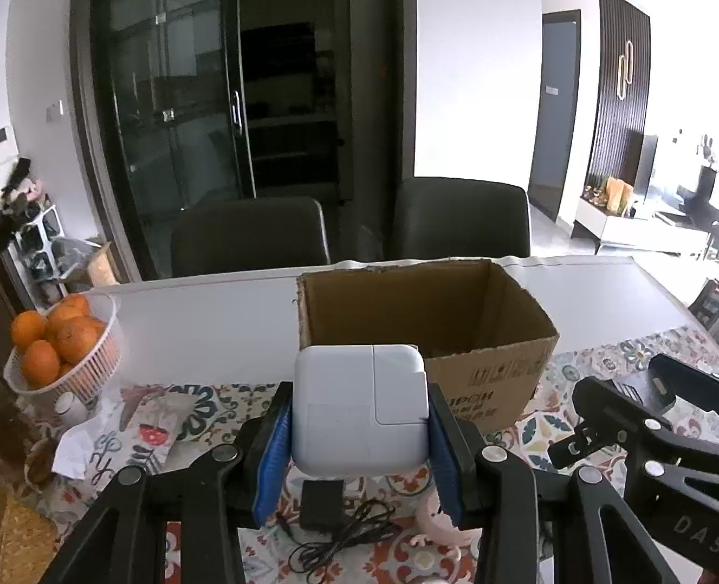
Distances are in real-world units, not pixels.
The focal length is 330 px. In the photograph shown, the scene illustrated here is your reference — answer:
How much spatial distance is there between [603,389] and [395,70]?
4.943ft

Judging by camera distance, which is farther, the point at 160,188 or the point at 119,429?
the point at 160,188

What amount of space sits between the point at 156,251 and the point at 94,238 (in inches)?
15.46

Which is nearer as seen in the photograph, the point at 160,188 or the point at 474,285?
the point at 474,285

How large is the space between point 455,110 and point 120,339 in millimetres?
1427

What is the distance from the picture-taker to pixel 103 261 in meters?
1.37

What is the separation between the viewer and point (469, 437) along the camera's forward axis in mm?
83

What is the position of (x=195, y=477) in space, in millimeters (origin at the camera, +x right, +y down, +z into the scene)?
(-38, 42, 61)

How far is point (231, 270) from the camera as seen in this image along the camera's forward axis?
702mm

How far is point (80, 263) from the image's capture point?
4.100ft

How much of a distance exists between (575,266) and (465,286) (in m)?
0.48

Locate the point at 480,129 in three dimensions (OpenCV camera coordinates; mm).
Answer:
(541, -733, 1299)

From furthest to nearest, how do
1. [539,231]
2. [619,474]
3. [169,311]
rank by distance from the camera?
[539,231]
[169,311]
[619,474]

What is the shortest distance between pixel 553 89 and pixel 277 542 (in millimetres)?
3881

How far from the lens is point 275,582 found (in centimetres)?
21.7

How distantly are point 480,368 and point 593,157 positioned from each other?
2.85 m

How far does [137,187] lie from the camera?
4.555 feet

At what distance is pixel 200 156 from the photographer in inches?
53.43

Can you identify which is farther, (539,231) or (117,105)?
(539,231)

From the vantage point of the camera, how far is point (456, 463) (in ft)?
0.23

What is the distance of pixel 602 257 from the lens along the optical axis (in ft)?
2.35

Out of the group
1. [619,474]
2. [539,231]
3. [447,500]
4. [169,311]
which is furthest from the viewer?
[539,231]

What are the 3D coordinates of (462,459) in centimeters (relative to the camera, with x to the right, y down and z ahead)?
(2.6, 4.1, 7.2)
